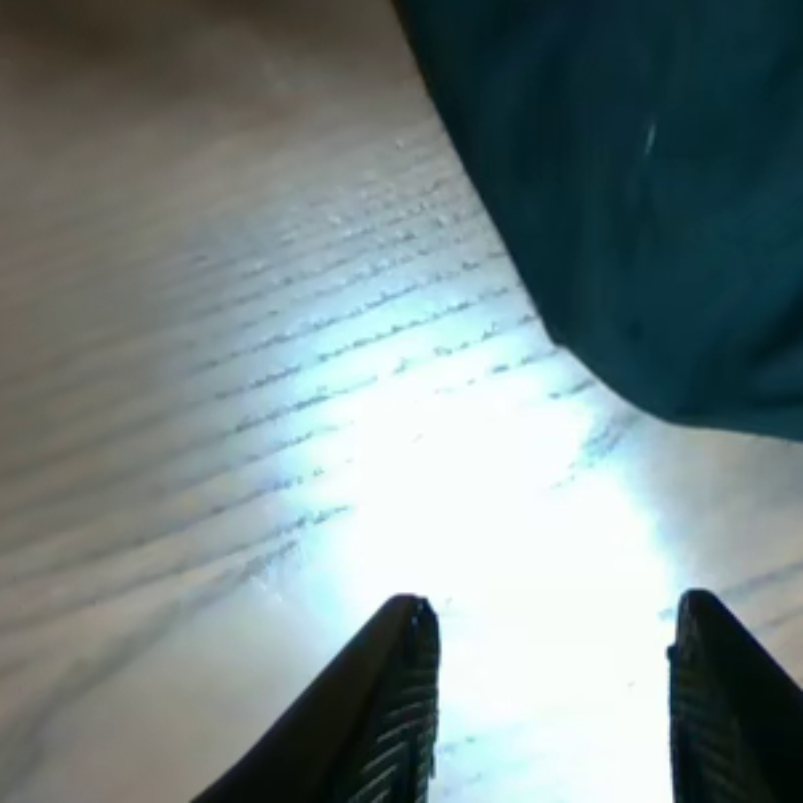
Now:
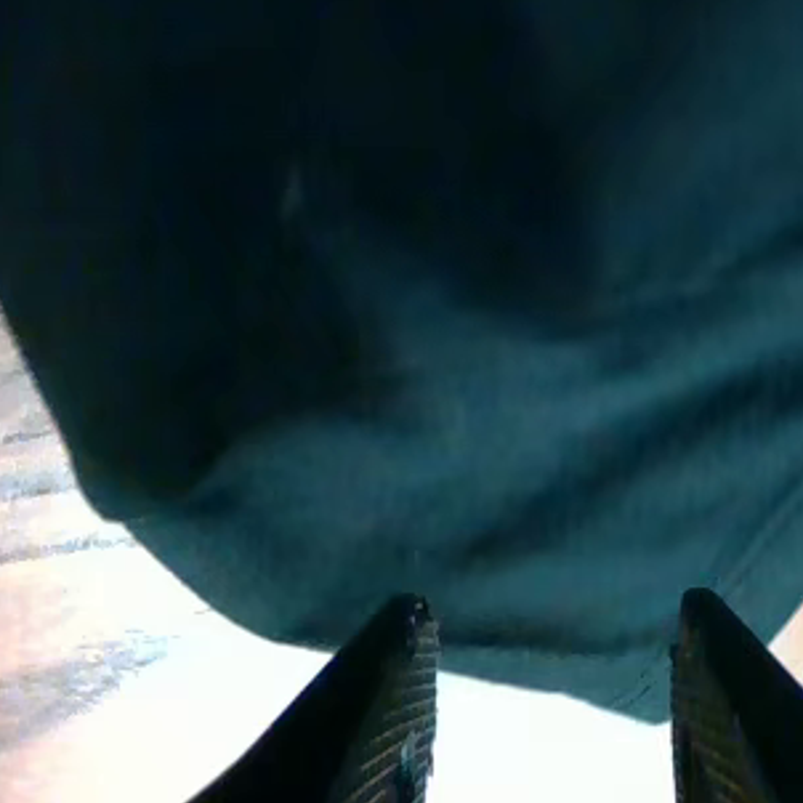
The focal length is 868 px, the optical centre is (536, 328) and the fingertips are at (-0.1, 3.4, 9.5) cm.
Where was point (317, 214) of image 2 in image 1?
[659, 155]
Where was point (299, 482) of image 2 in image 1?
[663, 324]
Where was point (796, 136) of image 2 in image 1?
out of view
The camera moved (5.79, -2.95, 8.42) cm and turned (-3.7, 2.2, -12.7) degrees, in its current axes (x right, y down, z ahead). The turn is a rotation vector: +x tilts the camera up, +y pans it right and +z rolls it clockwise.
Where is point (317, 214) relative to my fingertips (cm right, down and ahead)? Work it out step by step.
Same point in image 1: (659, 155)
Lens distortion: small
Without the rotation = (659, 155) rotated by (3.7, -2.2, 12.7) degrees = (668, 126)
Shift in x = 668 - 317 = 351 px
Pixels from centre = 668 - 536 = 132 px
Depth = (focal length · move right - pixels from centre · move ahead) / shift = (868 · 5.79 - 132 · 8.42) / 351 = (5025.72 - 1111.44) / 351 = 3914.28 / 351 = 11.2 cm
Right of the camera = (x - centre x) · depth / focal length = (317 - 536) · 11.2 / 868 = -2.8 cm
Down from the camera = (y - centre y) · depth / focal length = (214 - 328) · 11.2 / 868 = -1.5 cm
Offset = (right, down, depth) - fingertips = (-2.8, -1.5, 11.2) - (-0.1, 3.4, 9.5) = (-2.7, -4.9, 1.7) cm
Between the fingers? no
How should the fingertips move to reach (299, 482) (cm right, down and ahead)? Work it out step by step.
Same point in image 1: (663, 324)
Lens distortion: small
Without the rotation = (663, 324) rotated by (3.7, -2.2, 12.7) degrees = (633, 293)
Shift in x = 633 - 299 = 334 px
Pixels from centre = 633 - 536 = 97 px
Depth = (focal length · move right - pixels from centre · move ahead) / shift = (868 · 5.79 - 97 · 8.42) / 334 = (5025.72 - 816.74) / 334 = 4208.98 / 334 = 12.6 cm
Right of the camera = (x - centre x) · depth / focal length = (299 - 536) · 12.6 / 868 = -3.4 cm
Down from the camera = (y - centre y) · depth / focal length = (482 - 328) · 12.6 / 868 = 2.2 cm
Offset = (right, down, depth) - fingertips = (-3.4, 2.2, 12.6) - (-0.1, 3.4, 9.5) = (-3.3, -1.2, 3.1) cm
Between the fingers? no
